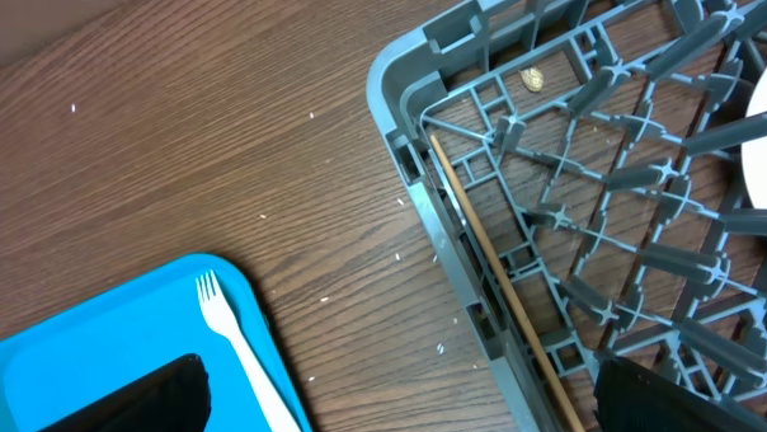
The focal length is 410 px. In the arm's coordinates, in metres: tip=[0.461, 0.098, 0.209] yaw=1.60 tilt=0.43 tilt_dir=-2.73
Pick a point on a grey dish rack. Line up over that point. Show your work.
Grey dish rack: pixel (749, 366)
Going straight down, the gripper lands at: (451, 264)
Offset right in the image: about 0.150 m
Offset up in the image: about -0.035 m
Image right, in the arm's axes = (cos(yaw), sin(yaw)) = (cos(1.60), sin(1.60)) = (-0.029, 1.000)
Image up, in the arm's axes = (-sin(yaw), cos(yaw)) = (-1.000, -0.029)
Move = offset right * image right + offset up * image up = 0.150 * (-0.029, 1.000) + (-0.035) * (-1.000, -0.029) = (0.031, 0.151) m
Goal = tip + move = (0.461, 0.098) + (0.031, 0.151) = (0.492, 0.249) m
Length of the move = sqrt(0.031^2 + 0.151^2) = 0.154 m
Lined up already (within 0.02 m)? 0.154 >= 0.02, so no
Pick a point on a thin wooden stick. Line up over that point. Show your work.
Thin wooden stick: pixel (461, 196)
Going straight down, the gripper lands at: (451, 264)
Offset right in the image: about 0.007 m
Offset up in the image: about 0.050 m
Image right, in the arm's axes = (cos(yaw), sin(yaw)) = (cos(1.60), sin(1.60)) = (-0.029, 1.000)
Image up, in the arm's axes = (-sin(yaw), cos(yaw)) = (-1.000, -0.029)
Move = offset right * image right + offset up * image up = 0.007 * (-0.029, 1.000) + 0.050 * (-1.000, -0.029) = (-0.050, 0.006) m
Goal = tip + move = (0.461, 0.098) + (-0.050, 0.006) = (0.411, 0.104) m
Length of the move = sqrt((-0.050)^2 + 0.006^2) = 0.050 m
Lined up already (within 0.02 m)? 0.050 >= 0.02, so no
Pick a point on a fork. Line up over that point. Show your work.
Fork: pixel (219, 315)
Going straight down, the gripper lands at: (451, 264)
Offset right in the image: about -0.185 m
Offset up in the image: about -0.046 m
Image right, in the arm's axes = (cos(yaw), sin(yaw)) = (cos(1.60), sin(1.60)) = (-0.029, 1.000)
Image up, in the arm's axes = (-sin(yaw), cos(yaw)) = (-1.000, -0.029)
Move = offset right * image right + offset up * image up = -0.185 * (-0.029, 1.000) + (-0.046) * (-1.000, -0.029) = (0.051, -0.184) m
Goal = tip + move = (0.461, 0.098) + (0.051, -0.184) = (0.512, -0.086) m
Length of the move = sqrt(0.051^2 + (-0.184)^2) = 0.191 m
Lined up already (within 0.02 m)? 0.191 >= 0.02, so no
